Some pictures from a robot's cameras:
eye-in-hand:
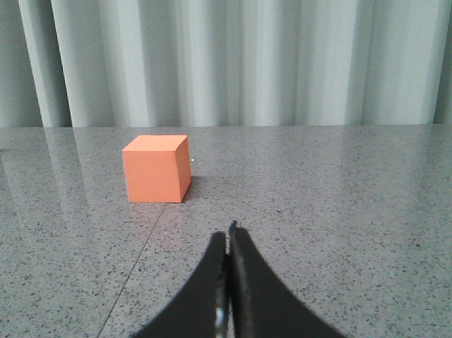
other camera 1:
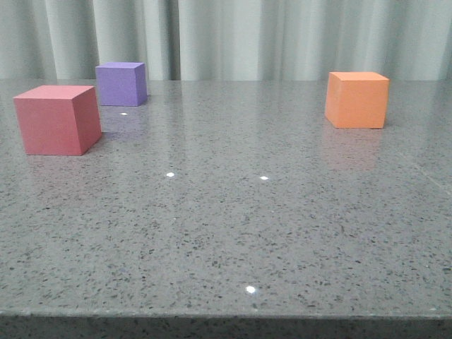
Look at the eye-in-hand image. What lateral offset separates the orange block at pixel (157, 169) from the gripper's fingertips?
8 cm left, more or less.
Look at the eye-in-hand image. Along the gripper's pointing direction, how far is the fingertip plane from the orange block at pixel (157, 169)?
The orange block at pixel (157, 169) is 25 cm ahead.
